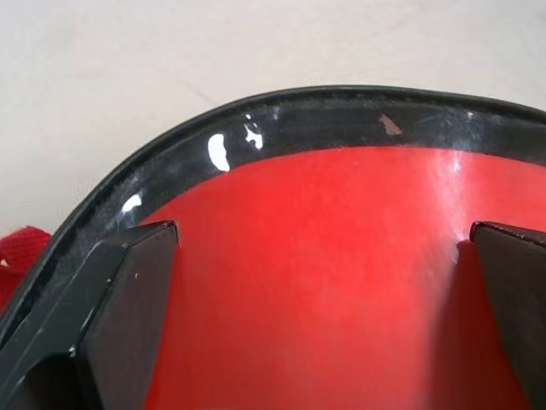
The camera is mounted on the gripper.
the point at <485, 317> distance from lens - 0.096 m
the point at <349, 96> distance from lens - 0.131 m
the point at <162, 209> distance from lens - 0.115 m
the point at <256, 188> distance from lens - 0.115 m
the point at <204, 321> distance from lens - 0.101 m
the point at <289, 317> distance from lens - 0.100 m
